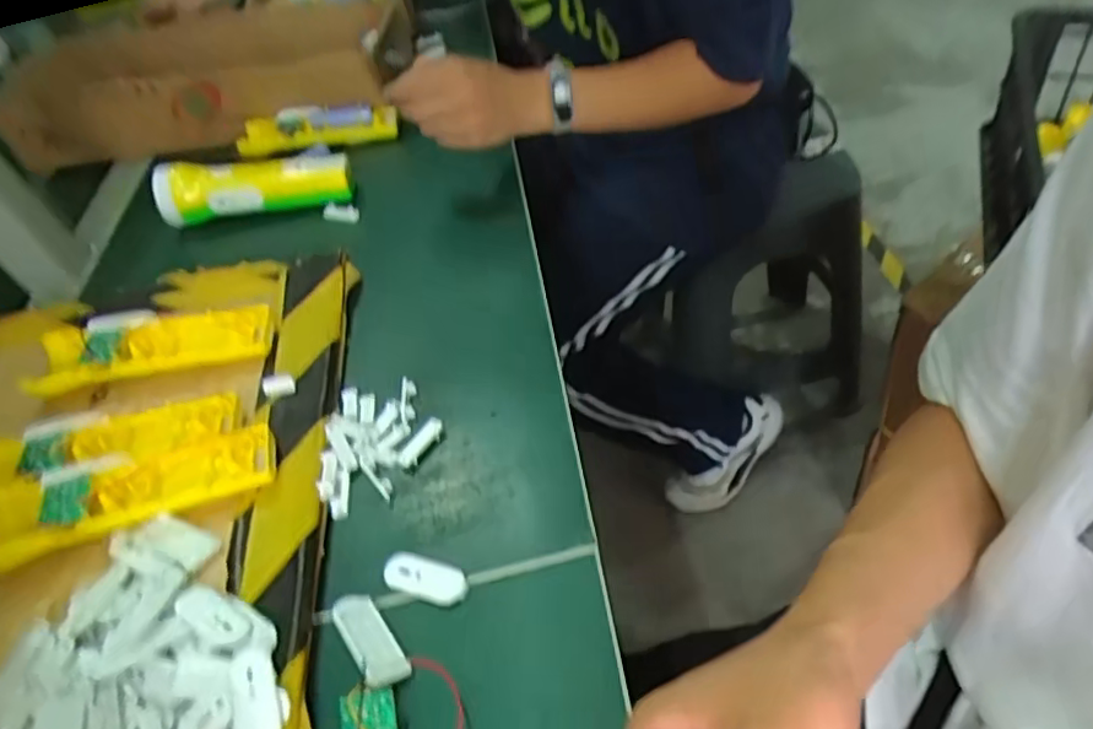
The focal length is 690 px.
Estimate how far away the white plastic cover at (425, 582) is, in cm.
39.1
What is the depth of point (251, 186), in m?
0.624
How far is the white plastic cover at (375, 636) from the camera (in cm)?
36.8
